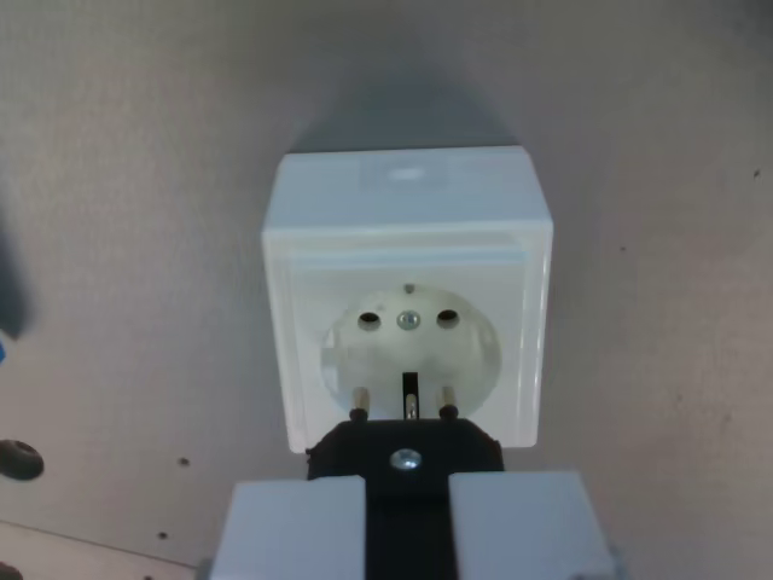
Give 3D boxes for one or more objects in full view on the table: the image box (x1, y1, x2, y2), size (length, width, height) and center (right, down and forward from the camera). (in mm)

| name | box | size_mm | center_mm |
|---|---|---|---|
| white power socket | [262, 146, 552, 453] | [60, 58, 51] | [6, 0, 182] |

